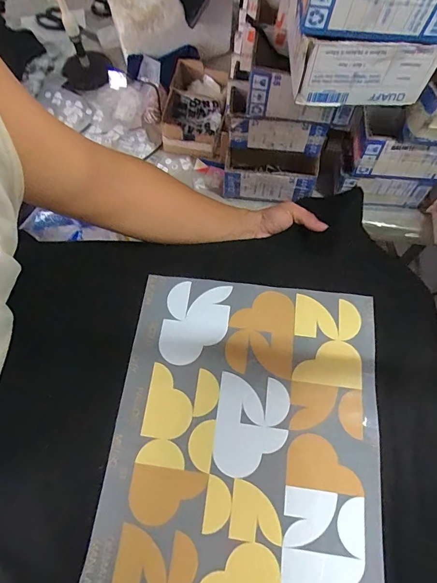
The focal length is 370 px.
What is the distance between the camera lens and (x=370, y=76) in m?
0.42

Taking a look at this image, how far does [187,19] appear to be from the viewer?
2.502 ft

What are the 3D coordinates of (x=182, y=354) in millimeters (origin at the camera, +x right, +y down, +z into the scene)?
(-42, 75, 444)

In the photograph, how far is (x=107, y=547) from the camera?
36.8cm

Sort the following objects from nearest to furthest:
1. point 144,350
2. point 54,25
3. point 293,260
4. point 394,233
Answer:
1. point 144,350
2. point 293,260
3. point 394,233
4. point 54,25

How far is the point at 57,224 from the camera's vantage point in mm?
887

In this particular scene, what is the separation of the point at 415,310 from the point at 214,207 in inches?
11.33

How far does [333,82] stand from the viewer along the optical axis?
432 mm

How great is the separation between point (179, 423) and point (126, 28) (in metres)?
0.76

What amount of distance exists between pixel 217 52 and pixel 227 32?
0.148ft

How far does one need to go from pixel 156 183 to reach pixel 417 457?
1.409 feet

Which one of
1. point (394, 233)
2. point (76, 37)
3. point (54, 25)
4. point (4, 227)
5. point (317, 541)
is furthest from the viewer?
point (54, 25)

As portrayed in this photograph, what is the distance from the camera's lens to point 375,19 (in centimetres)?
36.8

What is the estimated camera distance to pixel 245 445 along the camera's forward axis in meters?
0.40

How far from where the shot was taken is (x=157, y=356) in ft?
1.45

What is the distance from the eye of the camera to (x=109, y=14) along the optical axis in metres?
0.92

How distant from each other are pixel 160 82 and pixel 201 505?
75.8cm

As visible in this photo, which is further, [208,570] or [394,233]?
[394,233]

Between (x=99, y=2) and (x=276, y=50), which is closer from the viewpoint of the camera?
(x=276, y=50)

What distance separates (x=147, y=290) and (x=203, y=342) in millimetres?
101

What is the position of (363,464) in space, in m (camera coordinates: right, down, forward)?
(0.154, 0.184, 0.396)

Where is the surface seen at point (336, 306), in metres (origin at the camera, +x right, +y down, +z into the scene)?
(0.147, 0.018, 0.466)

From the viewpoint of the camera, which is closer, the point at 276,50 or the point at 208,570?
the point at 208,570
